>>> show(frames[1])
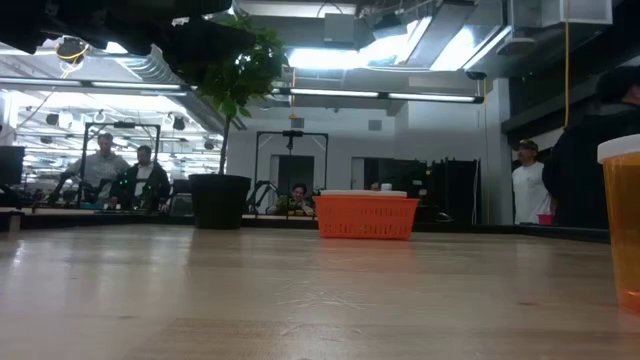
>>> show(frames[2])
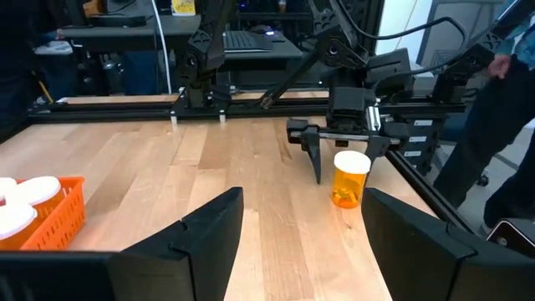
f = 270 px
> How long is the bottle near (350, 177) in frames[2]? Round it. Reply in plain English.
Maybe 8 cm.
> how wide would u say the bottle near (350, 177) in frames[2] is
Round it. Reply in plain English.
4 cm
